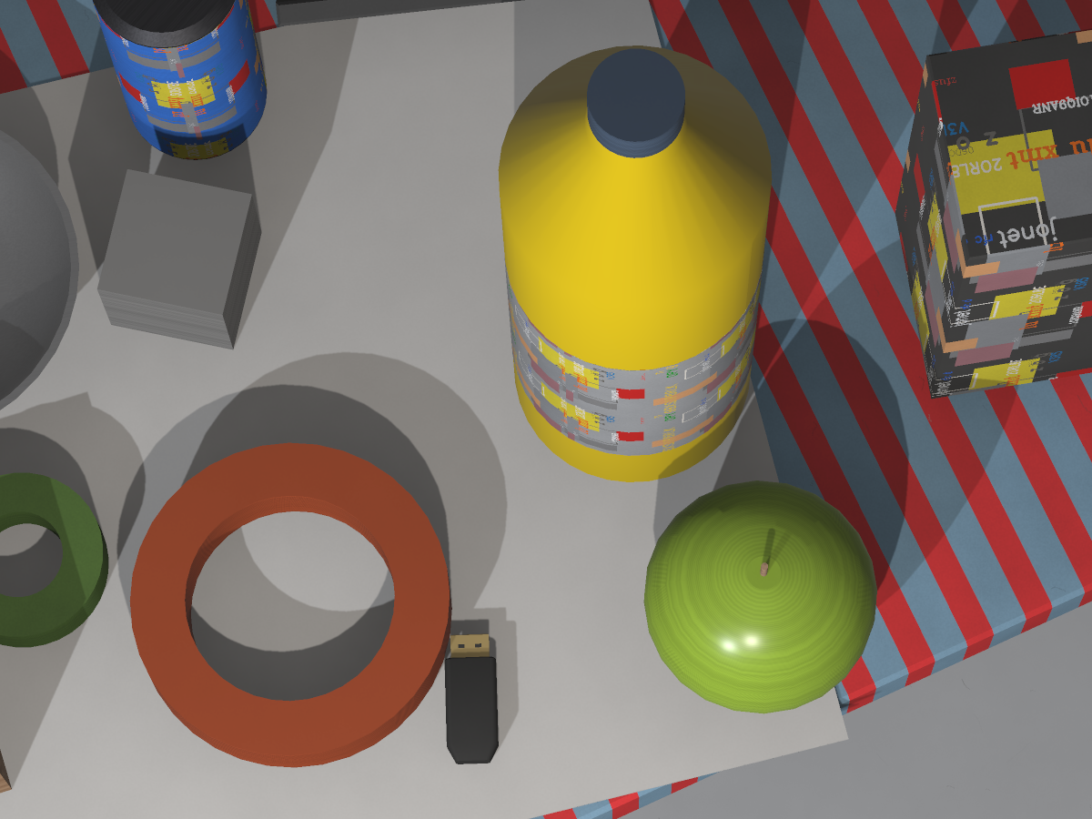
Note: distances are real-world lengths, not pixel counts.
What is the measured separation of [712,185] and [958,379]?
0.854ft

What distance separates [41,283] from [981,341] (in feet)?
1.149

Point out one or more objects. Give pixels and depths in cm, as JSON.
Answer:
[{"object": "bottle", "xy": [633, 258], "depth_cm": 140.7}]

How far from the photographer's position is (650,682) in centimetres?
162.7

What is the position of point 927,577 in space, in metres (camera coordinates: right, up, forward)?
(0.140, -0.062, 1.637)

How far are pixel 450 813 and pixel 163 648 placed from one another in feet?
0.394

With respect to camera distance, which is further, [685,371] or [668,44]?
[668,44]

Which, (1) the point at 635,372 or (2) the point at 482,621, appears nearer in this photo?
(1) the point at 635,372

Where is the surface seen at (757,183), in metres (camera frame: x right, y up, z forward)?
(0.068, 0.072, 1.424)

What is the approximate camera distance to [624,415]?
1554mm

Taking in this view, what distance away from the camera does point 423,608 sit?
1.611 meters

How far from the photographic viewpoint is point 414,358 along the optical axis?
5.448ft

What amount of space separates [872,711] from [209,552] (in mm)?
869

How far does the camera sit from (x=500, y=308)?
166.5cm

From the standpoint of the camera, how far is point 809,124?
5.522 ft

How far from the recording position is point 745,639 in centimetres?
155.8

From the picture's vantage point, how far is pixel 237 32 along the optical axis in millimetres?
1585

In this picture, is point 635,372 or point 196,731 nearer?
point 635,372
